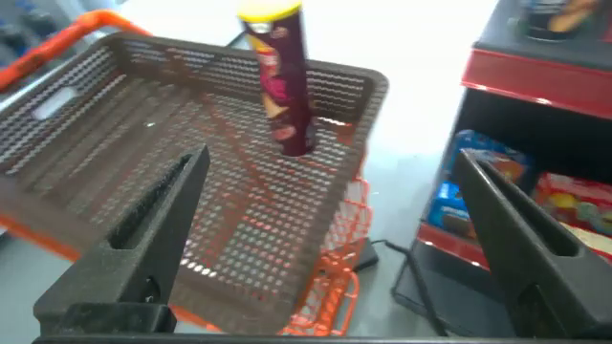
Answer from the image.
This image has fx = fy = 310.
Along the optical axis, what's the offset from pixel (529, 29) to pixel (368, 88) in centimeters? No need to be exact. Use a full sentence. In this image, pixel (368, 88) is behind pixel (529, 29) by roughly 9 cm.
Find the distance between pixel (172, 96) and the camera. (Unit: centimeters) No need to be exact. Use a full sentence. From where the picture was taken, pixel (172, 96) is about 54 cm away.
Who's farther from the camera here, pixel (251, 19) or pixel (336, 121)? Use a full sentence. Measured from the camera, the farther of pixel (251, 19) and pixel (336, 121) is pixel (336, 121).
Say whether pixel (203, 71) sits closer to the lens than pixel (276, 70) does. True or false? False
